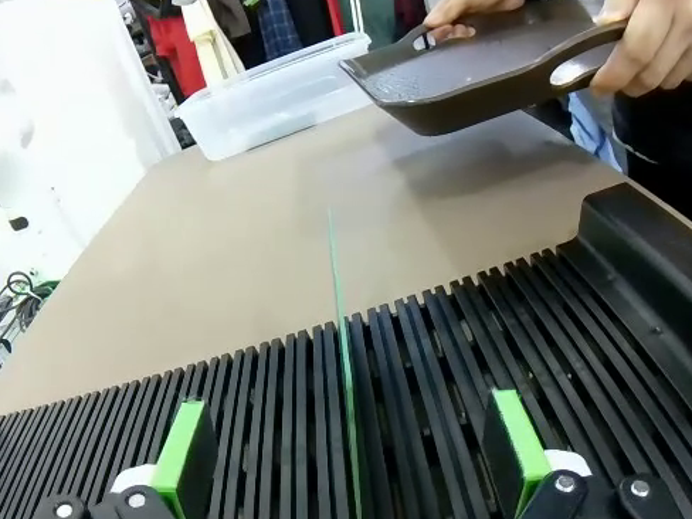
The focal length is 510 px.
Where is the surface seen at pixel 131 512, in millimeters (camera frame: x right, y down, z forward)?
(-43, 51, 88)

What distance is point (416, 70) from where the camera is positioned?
0.54 meters

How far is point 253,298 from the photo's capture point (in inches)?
14.73

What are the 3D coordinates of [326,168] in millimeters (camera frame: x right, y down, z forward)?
(-22, -105, 584)

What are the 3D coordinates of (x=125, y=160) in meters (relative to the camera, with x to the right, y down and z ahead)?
(-0.884, -0.397, 1.906)

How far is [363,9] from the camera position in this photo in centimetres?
169.0

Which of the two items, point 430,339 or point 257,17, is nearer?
point 430,339

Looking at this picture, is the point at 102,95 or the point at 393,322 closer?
the point at 393,322

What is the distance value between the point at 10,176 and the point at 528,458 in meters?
1.00

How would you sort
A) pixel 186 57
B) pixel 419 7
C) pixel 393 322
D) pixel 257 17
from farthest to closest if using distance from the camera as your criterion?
1. pixel 419 7
2. pixel 186 57
3. pixel 257 17
4. pixel 393 322

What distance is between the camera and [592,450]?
0.524 feet

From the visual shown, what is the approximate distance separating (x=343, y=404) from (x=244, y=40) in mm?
1894

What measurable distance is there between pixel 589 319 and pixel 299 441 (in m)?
0.14

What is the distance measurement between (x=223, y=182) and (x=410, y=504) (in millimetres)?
589

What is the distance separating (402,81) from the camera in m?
0.52

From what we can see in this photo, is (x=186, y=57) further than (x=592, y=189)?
Yes

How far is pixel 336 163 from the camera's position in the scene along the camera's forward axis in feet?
1.92

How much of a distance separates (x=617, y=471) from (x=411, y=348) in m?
0.12

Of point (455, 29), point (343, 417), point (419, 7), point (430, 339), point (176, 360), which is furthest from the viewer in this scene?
point (419, 7)

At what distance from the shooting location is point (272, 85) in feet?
2.37

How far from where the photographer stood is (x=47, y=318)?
1.609 ft

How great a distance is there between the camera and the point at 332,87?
0.74m

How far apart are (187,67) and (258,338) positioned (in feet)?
6.37
